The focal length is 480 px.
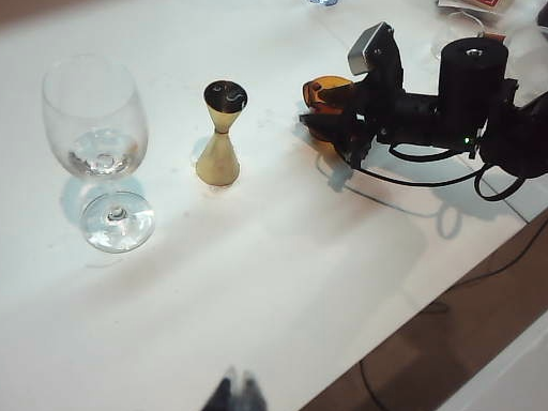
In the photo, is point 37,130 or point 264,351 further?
point 37,130

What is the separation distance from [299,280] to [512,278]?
40.03 inches

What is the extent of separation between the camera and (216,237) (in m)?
0.534

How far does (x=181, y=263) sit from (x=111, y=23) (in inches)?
14.94

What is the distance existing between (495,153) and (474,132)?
3.0cm

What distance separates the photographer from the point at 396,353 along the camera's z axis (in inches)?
45.27

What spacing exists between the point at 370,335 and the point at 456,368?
2.543ft

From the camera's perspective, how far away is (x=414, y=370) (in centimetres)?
113.5

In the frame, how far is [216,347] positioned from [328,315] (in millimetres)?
119

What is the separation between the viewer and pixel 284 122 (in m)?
0.636

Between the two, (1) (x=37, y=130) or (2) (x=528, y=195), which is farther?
(2) (x=528, y=195)

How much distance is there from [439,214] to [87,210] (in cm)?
41.0

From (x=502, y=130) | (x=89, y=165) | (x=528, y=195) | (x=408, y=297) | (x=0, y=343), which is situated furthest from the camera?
(x=528, y=195)

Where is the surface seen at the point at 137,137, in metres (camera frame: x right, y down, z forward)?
(-0.116, -0.058, 0.416)

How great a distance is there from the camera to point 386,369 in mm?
1125

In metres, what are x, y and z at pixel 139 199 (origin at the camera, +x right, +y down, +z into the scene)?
(-0.149, -0.007, 0.542)

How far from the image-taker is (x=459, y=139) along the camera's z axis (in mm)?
516

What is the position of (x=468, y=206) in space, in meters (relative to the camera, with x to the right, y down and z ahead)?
(0.245, 0.001, 0.610)

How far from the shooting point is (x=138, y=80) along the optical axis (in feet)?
2.081

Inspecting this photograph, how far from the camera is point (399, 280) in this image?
540mm

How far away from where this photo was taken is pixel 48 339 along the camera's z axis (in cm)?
45.4

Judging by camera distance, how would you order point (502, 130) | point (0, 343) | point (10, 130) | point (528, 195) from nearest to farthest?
point (0, 343), point (502, 130), point (10, 130), point (528, 195)

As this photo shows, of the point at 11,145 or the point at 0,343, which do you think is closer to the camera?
the point at 0,343
